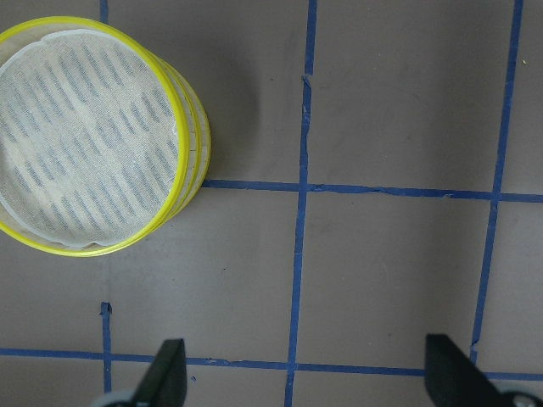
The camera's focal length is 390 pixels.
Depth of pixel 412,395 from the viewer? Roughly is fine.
Close to 52 centimetres.

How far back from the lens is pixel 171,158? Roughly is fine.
39 centimetres from the camera.

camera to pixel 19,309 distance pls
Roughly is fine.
It's about 52 centimetres away.

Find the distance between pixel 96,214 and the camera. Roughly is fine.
Approximately 41 centimetres.

